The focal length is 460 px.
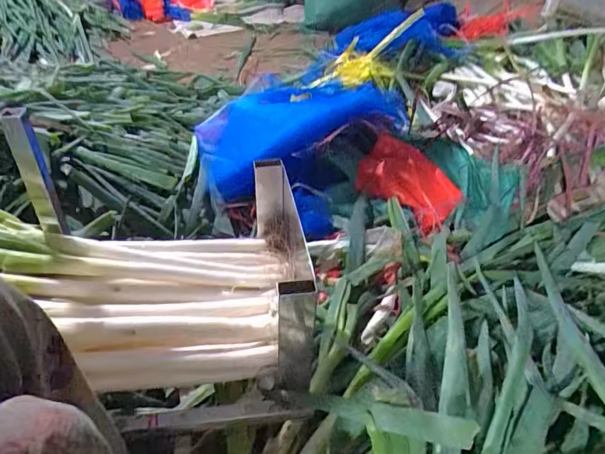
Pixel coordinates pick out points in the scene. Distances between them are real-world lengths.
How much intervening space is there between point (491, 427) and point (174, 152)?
0.891m

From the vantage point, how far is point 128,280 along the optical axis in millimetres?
608

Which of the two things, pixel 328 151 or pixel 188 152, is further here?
pixel 188 152

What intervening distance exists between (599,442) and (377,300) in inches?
13.83

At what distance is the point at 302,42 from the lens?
208.7cm

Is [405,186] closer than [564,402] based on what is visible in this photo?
No

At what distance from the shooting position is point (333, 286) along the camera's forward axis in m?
0.864

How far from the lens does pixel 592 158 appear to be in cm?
97.0

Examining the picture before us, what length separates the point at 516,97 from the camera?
3.793ft

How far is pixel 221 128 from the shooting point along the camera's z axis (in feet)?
3.981

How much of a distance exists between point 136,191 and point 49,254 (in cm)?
44.5

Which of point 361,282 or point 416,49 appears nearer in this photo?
point 361,282

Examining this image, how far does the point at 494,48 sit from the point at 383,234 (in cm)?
90.3

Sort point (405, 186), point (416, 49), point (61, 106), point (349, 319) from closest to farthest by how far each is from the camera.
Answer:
point (349, 319)
point (405, 186)
point (61, 106)
point (416, 49)

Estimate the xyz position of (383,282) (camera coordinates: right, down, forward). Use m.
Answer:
(0.143, 0.098, 0.810)

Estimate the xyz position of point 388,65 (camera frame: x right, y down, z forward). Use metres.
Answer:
(0.250, -0.469, 1.338)

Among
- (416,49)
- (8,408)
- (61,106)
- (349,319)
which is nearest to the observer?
(8,408)

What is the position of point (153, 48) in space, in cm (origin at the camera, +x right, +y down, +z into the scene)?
(-60.5, -72.5, 187.0)

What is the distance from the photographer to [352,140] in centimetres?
100.1

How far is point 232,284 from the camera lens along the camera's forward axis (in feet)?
2.082

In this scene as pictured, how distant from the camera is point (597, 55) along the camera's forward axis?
1.231m

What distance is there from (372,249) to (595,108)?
25.42 inches

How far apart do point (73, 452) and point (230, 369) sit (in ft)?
0.850
